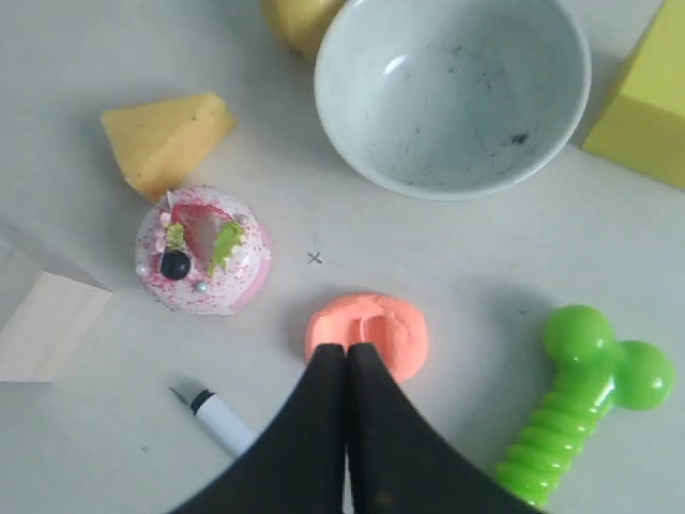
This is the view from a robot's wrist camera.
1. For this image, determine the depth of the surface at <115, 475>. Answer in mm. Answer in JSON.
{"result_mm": 283}
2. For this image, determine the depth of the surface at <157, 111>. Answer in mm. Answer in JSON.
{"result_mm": 295}
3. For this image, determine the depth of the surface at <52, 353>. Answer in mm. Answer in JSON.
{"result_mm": 287}
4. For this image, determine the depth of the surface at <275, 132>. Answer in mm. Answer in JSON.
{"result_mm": 313}
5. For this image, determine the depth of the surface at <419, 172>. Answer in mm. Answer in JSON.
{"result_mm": 287}
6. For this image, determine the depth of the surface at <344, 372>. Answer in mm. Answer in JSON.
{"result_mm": 101}
